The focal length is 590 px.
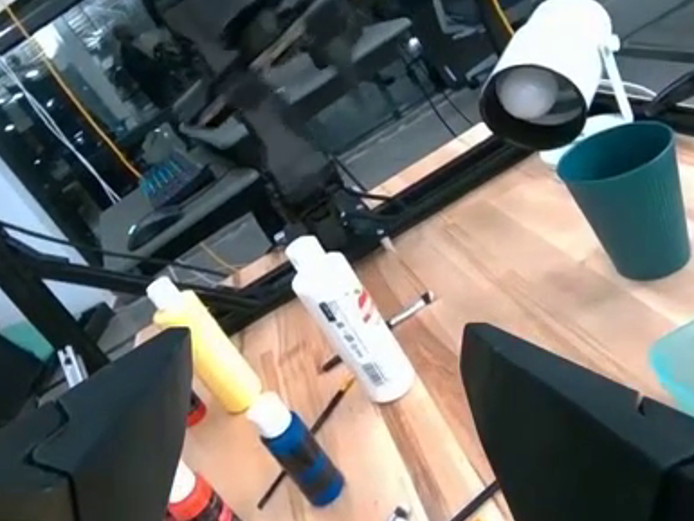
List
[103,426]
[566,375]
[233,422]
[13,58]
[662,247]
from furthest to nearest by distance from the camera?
1. [13,58]
2. [233,422]
3. [662,247]
4. [566,375]
5. [103,426]

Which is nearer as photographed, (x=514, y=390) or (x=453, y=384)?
(x=514, y=390)

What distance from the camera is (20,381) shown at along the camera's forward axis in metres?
2.883

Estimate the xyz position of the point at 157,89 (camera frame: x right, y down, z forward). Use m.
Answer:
(-1.211, -1.095, 3.580)

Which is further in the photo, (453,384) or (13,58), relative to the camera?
(13,58)

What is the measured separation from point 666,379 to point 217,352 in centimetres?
39.0

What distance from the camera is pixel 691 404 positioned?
1.093 ft

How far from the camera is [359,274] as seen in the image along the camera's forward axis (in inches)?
29.09

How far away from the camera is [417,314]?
611 mm

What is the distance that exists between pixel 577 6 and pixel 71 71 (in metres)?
3.455

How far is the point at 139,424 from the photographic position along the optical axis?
74 mm

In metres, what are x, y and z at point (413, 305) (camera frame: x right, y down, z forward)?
(0.067, 0.046, 0.621)

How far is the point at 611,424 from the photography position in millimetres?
71

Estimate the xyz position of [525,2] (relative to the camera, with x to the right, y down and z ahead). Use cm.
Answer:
(89.7, -131.4, 303.3)

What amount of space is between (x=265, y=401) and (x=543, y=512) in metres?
0.368

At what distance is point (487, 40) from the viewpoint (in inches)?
143.10

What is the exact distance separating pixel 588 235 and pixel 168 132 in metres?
3.436

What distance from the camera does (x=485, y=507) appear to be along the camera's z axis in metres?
0.397

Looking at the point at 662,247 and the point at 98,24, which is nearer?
the point at 662,247

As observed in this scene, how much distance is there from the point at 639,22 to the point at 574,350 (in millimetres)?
3558

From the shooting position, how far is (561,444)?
80 mm

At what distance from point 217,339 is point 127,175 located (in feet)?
11.087

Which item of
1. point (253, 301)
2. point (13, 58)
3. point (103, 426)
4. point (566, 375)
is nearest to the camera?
point (103, 426)
